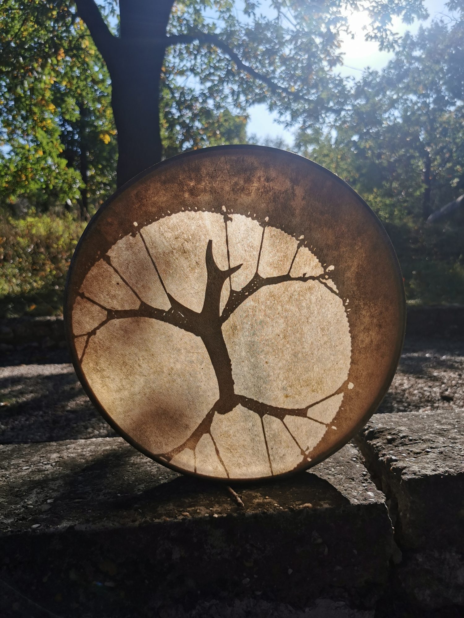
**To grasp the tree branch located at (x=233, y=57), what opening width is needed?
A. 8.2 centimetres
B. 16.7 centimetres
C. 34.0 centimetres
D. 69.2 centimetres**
A

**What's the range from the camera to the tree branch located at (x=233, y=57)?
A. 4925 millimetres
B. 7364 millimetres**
A

